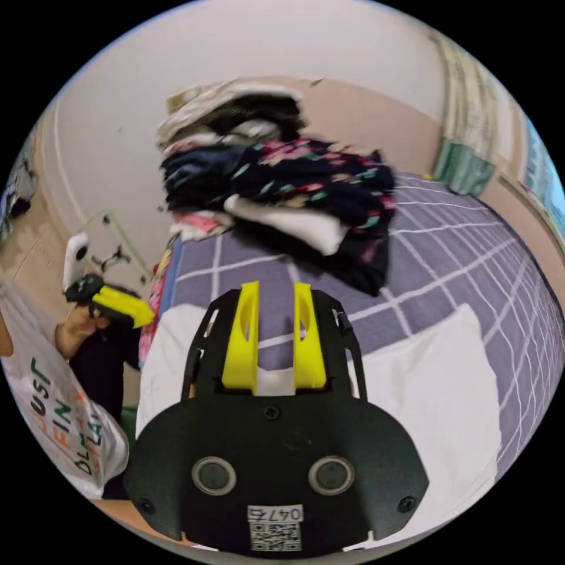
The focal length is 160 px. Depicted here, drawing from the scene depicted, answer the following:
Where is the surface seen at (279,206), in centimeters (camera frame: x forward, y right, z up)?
(39.2, -1.5, 20.6)

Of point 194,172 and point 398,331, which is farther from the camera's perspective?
point 194,172

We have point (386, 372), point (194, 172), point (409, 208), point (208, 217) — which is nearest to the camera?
point (386, 372)

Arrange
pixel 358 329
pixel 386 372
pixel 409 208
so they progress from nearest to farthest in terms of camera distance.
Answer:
pixel 386 372 → pixel 358 329 → pixel 409 208

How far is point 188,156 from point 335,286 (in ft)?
2.26

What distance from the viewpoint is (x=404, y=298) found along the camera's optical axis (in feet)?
1.32

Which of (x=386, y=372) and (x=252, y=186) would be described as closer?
(x=386, y=372)

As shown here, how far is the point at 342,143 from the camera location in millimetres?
383

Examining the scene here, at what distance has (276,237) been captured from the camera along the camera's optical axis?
0.50 meters

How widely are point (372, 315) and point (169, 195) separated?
903 mm

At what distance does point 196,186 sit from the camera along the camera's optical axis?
0.51 metres

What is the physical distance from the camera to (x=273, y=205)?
1.301 feet

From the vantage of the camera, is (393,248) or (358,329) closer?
(358,329)

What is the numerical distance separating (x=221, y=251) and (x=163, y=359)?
39.6 centimetres

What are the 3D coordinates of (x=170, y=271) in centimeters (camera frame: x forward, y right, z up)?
(51.7, -41.4, 5.9)

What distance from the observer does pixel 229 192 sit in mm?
515

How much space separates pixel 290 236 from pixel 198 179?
0.42m

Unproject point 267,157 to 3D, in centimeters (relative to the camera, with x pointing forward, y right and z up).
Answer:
(33.5, -4.3, 32.1)

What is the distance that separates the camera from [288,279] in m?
0.47

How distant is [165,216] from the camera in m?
1.16

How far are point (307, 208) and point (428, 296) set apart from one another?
445 millimetres

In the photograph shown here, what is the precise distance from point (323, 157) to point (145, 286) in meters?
2.06

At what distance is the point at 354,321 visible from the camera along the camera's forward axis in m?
0.38
